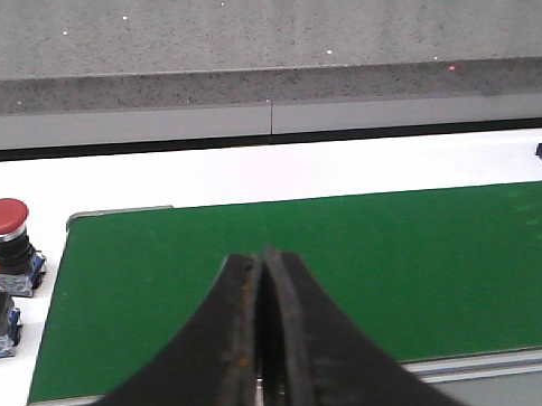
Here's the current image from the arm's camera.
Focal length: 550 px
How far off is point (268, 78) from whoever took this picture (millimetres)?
560 mm.
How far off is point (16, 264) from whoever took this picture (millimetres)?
424 mm.
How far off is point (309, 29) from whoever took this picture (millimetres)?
629 mm.
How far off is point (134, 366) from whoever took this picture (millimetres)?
317 mm.
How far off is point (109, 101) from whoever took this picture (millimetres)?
560 mm.
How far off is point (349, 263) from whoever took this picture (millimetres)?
379 mm.
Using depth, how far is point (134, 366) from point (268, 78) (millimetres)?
336 mm.
